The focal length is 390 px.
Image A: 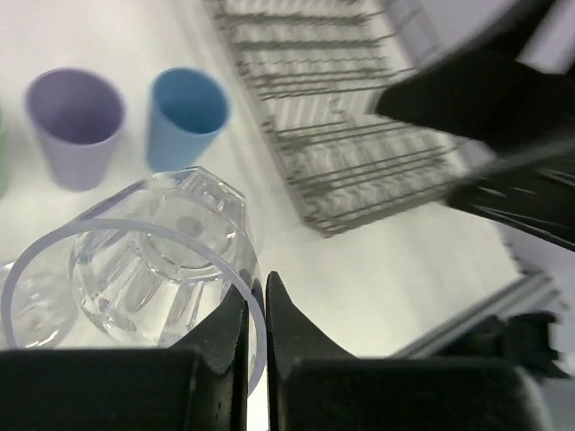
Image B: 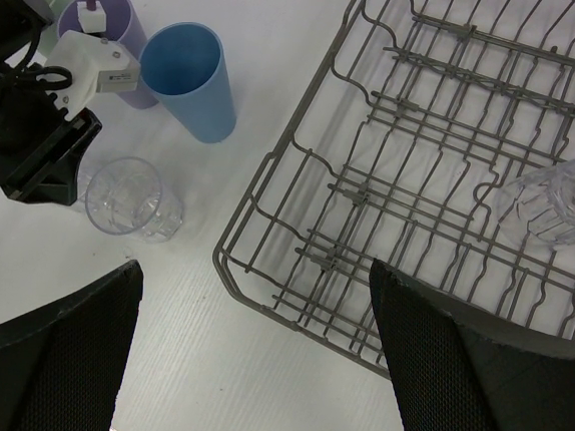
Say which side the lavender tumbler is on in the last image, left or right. left
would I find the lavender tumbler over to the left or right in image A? left
